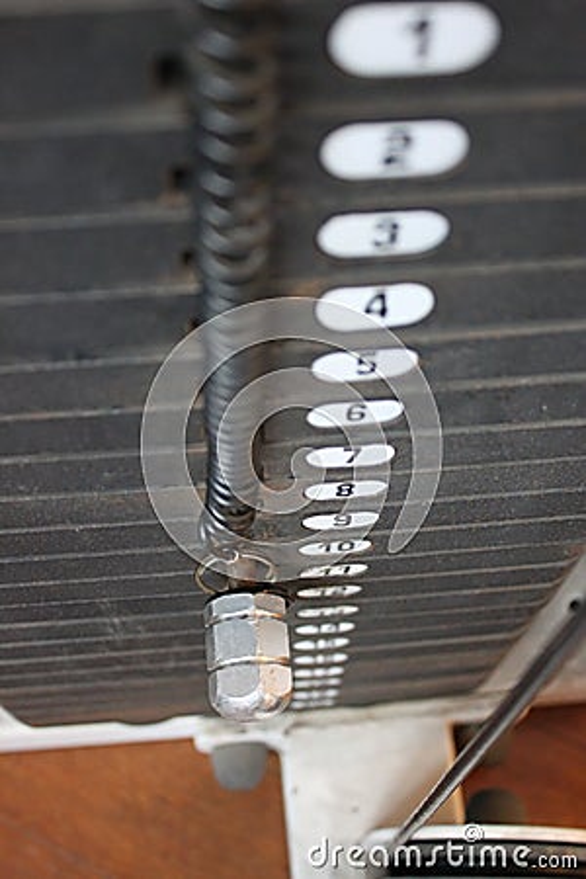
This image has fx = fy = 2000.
The z-distance from the camera to the white numbered label at (395, 149) is 0.470 metres.
Along the camera's viewing axis, the spot at pixel (360, 223) is 0.493 metres out.
The distance between the camera and the spot at pixel (227, 129) comes out to 0.439 metres.
Measured point to point, the white numbered label at (395, 149) and the spot at pixel (84, 397) are 0.133 metres apart.
The spot at pixel (147, 106) appears at a camera distance of 0.448 metres.
The range from the camera to the spot at pixel (84, 397) is 0.558 metres.
Going straight from the spot at pixel (360, 223) to the spot at pixel (227, 129) covers 0.064 metres.
